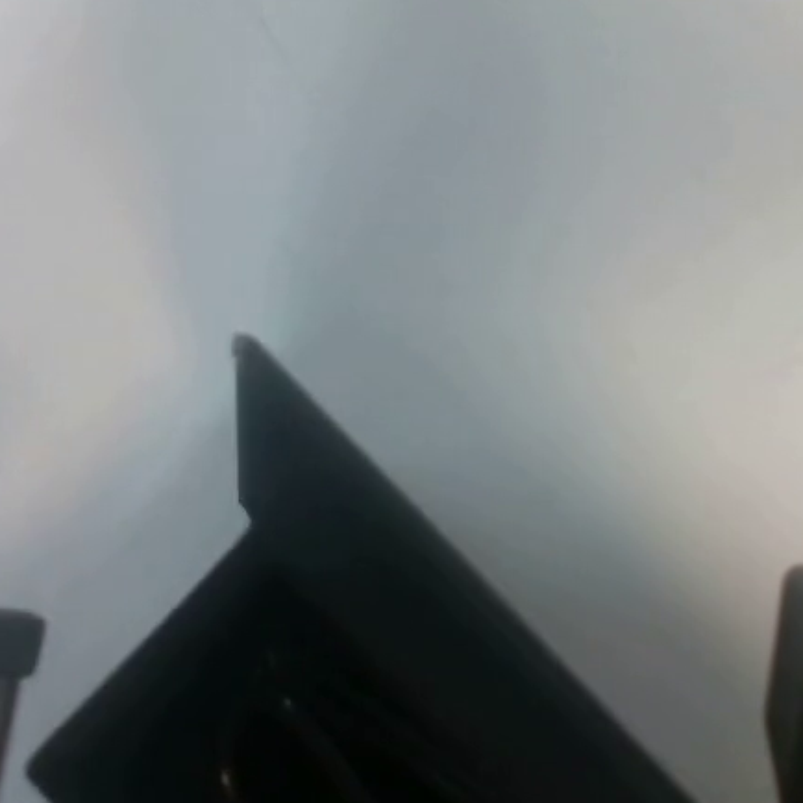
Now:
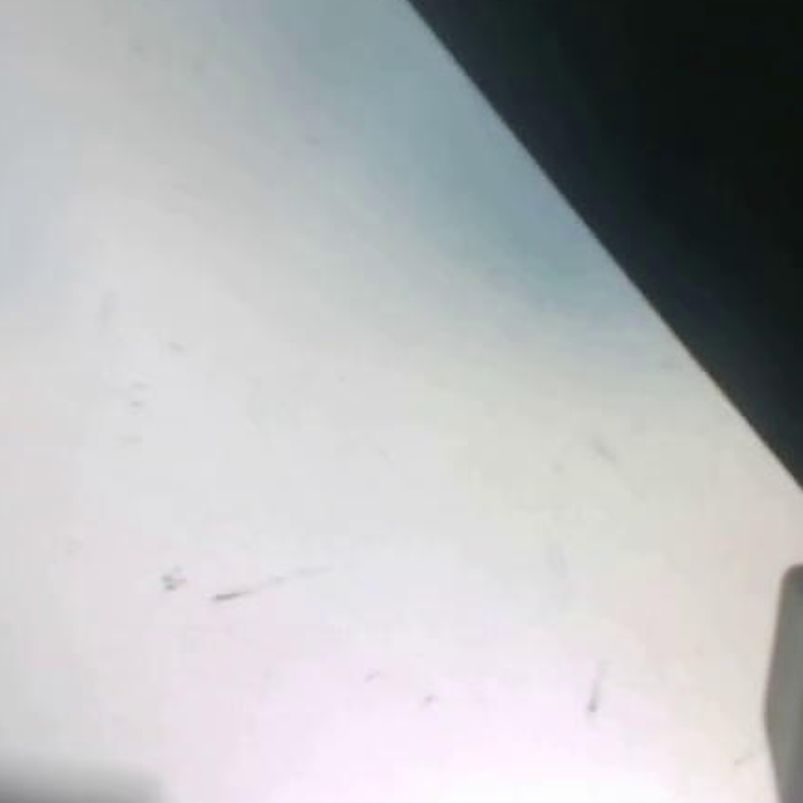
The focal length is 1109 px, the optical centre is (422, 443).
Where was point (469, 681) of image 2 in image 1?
out of view
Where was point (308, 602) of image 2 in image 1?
out of view
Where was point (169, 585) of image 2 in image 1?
out of view
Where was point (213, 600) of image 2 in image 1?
out of view
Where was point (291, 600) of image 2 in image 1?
out of view
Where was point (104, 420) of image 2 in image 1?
out of view
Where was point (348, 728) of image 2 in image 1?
out of view
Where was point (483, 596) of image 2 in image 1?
out of view
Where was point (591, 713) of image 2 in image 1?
out of view
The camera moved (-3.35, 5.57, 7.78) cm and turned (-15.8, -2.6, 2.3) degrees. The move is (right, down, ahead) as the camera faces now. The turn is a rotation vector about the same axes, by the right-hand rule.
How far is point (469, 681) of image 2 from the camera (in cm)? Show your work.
Match in image 1: out of view, so can't triangulate
Depth ≈ 19.1 cm
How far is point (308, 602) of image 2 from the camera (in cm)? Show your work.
Match in image 1: out of view, so can't triangulate
Depth ≈ 19.5 cm
